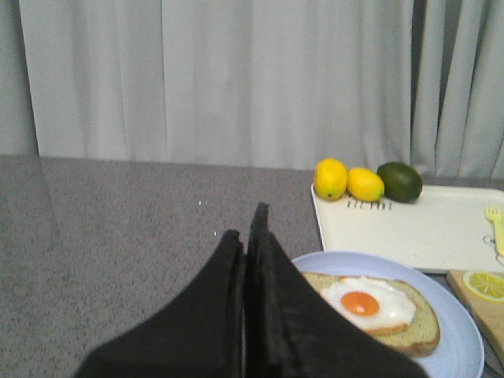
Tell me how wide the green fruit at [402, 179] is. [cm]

I'd put it at 6.2 cm.

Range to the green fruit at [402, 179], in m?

The depth is 0.692 m.

